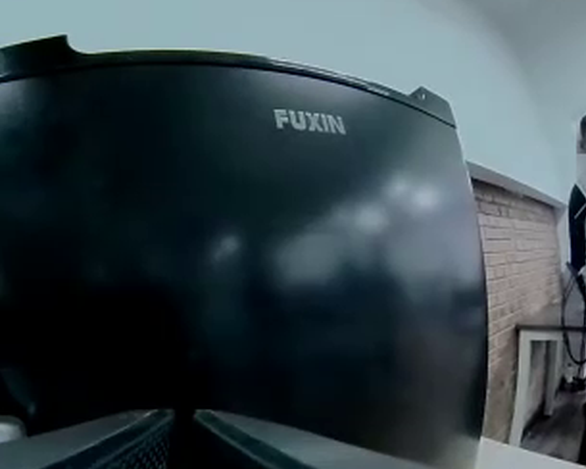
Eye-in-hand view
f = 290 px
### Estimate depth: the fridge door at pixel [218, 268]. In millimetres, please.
146

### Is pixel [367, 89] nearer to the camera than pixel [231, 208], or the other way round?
pixel [231, 208]

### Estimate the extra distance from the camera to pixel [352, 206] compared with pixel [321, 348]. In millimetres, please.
30

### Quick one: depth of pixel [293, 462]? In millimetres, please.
66

